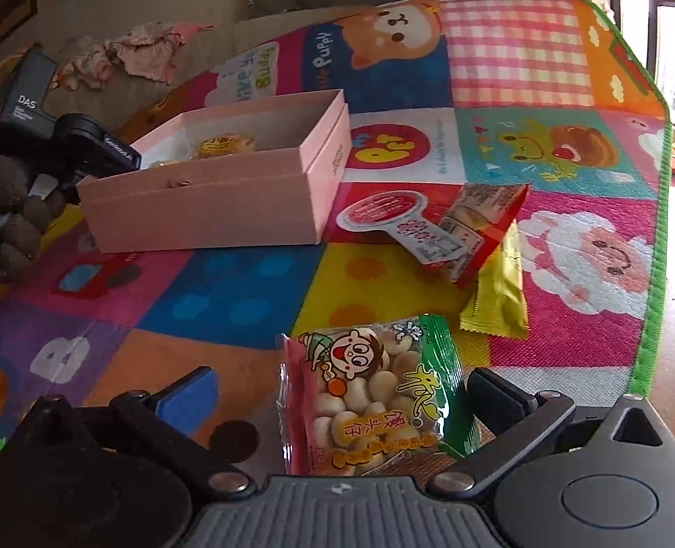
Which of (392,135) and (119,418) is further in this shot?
(392,135)

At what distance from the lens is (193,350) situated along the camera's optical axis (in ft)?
0.62

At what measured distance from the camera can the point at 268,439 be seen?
0.476ft

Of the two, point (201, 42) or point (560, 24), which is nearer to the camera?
point (560, 24)

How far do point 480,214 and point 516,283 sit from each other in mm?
49

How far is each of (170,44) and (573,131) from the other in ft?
4.09

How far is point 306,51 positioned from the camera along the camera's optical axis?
0.47 meters

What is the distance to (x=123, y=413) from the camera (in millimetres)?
74

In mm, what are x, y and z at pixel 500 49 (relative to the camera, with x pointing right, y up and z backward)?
(212, 294, -404)

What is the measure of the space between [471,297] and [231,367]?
0.13 m

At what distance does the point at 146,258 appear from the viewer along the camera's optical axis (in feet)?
0.89

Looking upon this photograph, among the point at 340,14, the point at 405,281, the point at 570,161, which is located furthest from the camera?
the point at 340,14

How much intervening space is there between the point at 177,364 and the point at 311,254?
11.1cm

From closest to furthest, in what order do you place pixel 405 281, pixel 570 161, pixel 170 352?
pixel 170 352, pixel 405 281, pixel 570 161

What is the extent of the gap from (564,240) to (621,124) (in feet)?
0.94

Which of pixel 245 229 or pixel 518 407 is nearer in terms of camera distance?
pixel 518 407

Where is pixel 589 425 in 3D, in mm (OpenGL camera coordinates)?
(60, -36, -71)

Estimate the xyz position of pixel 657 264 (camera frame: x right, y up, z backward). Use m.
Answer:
(0.222, 0.007, -0.196)

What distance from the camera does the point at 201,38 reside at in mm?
1033

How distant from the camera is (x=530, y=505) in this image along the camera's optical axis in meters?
0.05

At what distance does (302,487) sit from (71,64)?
1.75 metres

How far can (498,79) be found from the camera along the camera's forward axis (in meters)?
0.41

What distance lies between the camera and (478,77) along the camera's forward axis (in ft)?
1.38
